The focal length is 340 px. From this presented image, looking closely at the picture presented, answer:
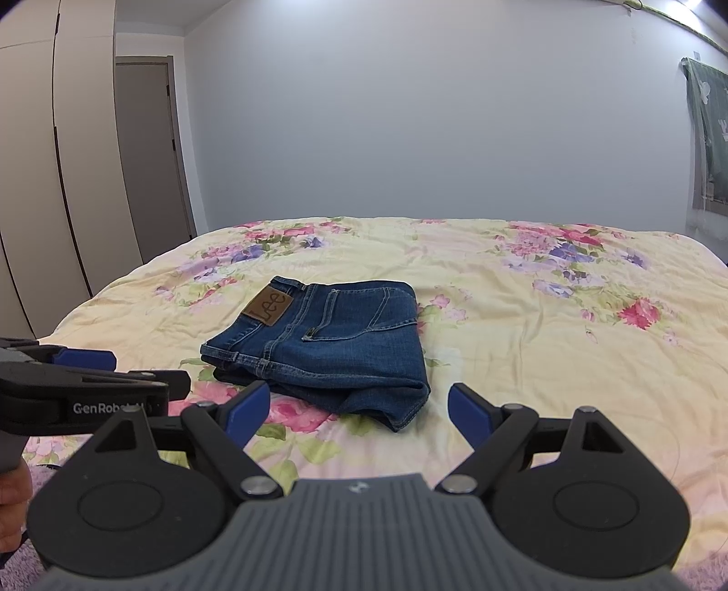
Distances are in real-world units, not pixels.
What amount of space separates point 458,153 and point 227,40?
83.06 inches

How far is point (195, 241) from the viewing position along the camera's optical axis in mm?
1000

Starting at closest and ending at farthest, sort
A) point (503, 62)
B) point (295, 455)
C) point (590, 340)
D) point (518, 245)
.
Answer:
point (295, 455) → point (590, 340) → point (518, 245) → point (503, 62)

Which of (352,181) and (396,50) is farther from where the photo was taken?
(352,181)

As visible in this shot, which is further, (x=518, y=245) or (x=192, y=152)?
(x=192, y=152)

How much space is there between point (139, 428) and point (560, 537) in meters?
0.093

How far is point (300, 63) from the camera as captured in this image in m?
1.917

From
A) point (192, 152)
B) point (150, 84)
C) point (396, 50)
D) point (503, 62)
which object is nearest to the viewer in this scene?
point (503, 62)

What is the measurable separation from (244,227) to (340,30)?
5.480 feet

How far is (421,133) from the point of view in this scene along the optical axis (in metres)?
1.860

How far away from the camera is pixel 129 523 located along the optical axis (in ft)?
0.129

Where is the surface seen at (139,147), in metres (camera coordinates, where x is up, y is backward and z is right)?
(1.259, -2.071, -1.762)

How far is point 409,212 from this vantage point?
2114 mm

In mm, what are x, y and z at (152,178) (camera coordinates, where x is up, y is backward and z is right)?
(1035, -2258, -1706)

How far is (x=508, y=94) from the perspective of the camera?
155.1 cm

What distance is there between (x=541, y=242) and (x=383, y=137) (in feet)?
5.187

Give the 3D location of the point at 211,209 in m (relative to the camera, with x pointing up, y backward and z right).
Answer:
(0.879, -2.810, -1.368)

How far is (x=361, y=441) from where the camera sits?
0.304 meters

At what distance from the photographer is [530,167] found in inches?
66.29

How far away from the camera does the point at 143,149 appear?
6.890 ft

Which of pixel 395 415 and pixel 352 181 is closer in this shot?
pixel 395 415

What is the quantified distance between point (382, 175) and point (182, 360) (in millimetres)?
1921

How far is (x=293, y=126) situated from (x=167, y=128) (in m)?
1.202
